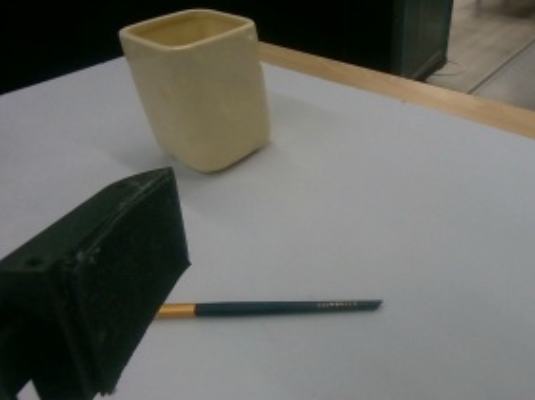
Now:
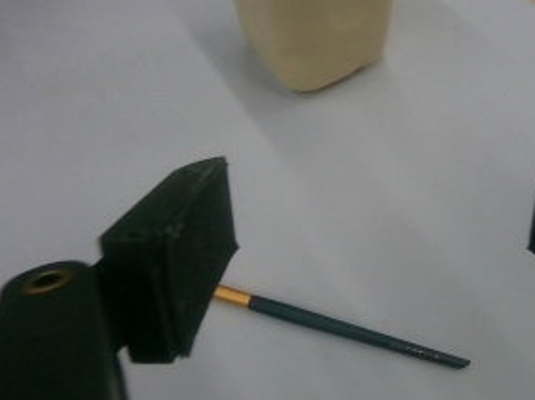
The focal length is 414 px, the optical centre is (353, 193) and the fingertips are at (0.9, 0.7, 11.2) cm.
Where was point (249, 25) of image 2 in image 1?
[163, 133]
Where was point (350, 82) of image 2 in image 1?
[249, 161]
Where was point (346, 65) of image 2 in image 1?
[243, 146]
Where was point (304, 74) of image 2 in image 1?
[211, 156]
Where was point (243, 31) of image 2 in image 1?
[159, 143]
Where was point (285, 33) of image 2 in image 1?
[191, 123]
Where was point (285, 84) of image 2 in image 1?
[197, 168]
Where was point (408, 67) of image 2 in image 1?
[292, 144]
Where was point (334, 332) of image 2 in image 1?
[272, 312]
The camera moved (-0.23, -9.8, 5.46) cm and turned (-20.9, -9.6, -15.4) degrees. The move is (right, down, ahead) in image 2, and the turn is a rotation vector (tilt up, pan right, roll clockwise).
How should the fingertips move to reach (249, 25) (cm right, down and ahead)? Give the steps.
In image 1: (163, 133)
Lens distortion: small
With the camera's turn undone = (163, 133) rotated by (20.9, 9.6, 15.4) degrees = (266, -73)
Disparity in y = -73 − 25 = -98 px
Pixels from centre = -73 − 193 = -266 px
Depth = (focal length × move down − pixels from centre × move ahead) / disparity = (414 × (-9.8) − (-266) × 5.46) / (-98) = (-4057.2 − (-1452.36)) / (-98) = -2604.84 / (-98) = 26.6 cm
Right of the camera = (x − centre x) × depth / focal length = (249 − 353) × 26.6 / 414 = -6.7 cm
Down from the camera = (y − centre y) × depth / focal length = (25 − 193) × 26.6 / 414 = -10.8 cm
From the fingertips = (right, down, depth) − fingertips = (-6.7, -10.8, 26.6) − (0.9, 0.7, 11.2) = (-7.6, -11.5, 15.4) cm
Between the fingers? no
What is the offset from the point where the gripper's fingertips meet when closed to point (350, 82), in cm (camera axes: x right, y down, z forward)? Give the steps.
In image 1: (249, 161)
Lens distortion: small
With the camera's turn undone = (249, 161) rotated by (20.9, 9.6, 15.4) degrees = (348, -19)
Disparity in y = -19 − 82 = -101 px
Pixels from centre = -19 − 193 = -212 px
Depth = (focal length × move down − pixels from centre × move ahead) / disparity = (414 × (-9.8) − (-212) × 5.46) / (-101) = (-4057.2 − (-1157.52)) / (-101) = -2899.68 / (-101) = 28.7 cm
Right of the camera = (x − centre x) × depth / focal length = (350 − 353) × 28.7 / 414 = -0.2 cm
Down from the camera = (y − centre y) × depth / focal length = (82 − 193) × 28.7 / 414 = -7.7 cm
From the fingertips = (right, down, depth) − fingertips = (-0.2, -7.7, 28.7) − (0.9, 0.7, 11.2) = (-1.1, -8.4, 17.5) cm
Between the fingers? no
